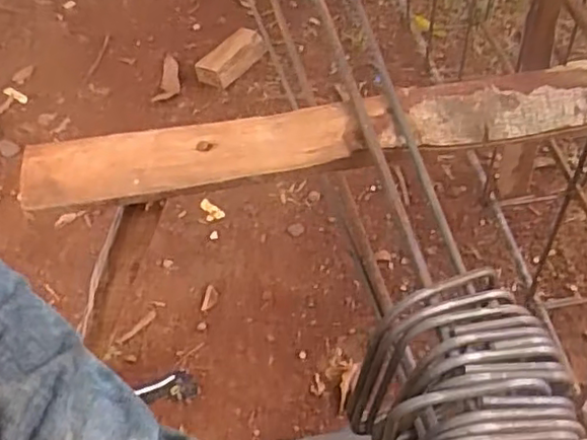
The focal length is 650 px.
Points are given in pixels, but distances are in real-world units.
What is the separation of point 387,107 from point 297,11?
1.04m

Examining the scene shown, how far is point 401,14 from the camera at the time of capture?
51.30 inches

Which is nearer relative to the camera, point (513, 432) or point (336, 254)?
point (513, 432)

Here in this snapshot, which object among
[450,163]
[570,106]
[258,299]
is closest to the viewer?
[570,106]

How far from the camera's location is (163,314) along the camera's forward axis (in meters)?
0.90

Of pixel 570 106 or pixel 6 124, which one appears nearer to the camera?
pixel 570 106

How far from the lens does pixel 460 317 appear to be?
1.117ft

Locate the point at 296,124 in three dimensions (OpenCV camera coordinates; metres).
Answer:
(0.002, -0.067, 0.454)

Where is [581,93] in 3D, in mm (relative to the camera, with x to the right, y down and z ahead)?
(209, -92, 454)

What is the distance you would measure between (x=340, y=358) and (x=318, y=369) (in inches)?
1.18

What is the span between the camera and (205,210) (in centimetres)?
99.5

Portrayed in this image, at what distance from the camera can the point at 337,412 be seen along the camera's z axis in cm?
78.2

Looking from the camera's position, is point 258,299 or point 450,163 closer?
point 258,299

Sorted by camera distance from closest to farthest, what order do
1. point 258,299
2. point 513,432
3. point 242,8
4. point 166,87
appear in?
point 513,432, point 258,299, point 166,87, point 242,8

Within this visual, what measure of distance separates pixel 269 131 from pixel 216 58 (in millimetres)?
797

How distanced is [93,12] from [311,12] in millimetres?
449

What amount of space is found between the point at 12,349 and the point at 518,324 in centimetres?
24.7

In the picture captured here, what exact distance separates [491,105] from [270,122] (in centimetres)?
15.9

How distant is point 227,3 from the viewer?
138.5 cm

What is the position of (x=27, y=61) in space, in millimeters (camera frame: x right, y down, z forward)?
(-488, -294, 1245)

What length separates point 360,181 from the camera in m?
1.01

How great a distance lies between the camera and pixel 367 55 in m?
1.24

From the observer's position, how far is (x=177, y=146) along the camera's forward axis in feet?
1.48
